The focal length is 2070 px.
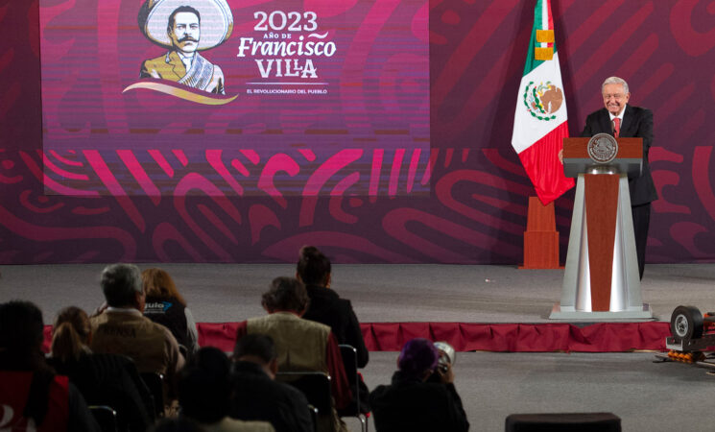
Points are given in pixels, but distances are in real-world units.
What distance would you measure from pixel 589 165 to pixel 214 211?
25.6 feet

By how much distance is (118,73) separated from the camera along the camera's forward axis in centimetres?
1912

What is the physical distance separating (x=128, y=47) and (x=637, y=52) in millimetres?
4664

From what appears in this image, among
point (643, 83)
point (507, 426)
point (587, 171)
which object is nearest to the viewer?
point (507, 426)

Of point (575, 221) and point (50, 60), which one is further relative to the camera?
point (50, 60)

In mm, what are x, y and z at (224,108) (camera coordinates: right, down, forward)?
(-1225, -983, 19031)

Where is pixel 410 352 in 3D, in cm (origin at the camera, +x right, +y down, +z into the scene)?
(16, 41, 620)

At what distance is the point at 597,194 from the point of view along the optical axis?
11969 millimetres

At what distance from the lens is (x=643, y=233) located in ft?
44.9

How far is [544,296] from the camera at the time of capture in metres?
14.8

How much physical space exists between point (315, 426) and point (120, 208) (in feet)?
42.9

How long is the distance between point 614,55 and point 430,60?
168cm

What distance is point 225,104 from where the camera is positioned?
19031mm

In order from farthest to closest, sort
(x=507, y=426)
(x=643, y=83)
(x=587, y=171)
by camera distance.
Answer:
(x=643, y=83), (x=587, y=171), (x=507, y=426)

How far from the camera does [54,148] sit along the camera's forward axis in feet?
63.1

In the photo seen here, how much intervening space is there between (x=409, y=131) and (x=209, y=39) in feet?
6.59

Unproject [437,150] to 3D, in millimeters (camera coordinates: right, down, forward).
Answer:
(737, -608, 19156)

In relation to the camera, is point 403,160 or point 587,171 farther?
point 403,160

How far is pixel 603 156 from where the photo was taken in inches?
465

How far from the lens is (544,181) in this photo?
60.7 feet

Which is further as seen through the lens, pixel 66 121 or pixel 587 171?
pixel 66 121

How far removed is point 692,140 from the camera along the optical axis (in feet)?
61.8

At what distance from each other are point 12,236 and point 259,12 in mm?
3168
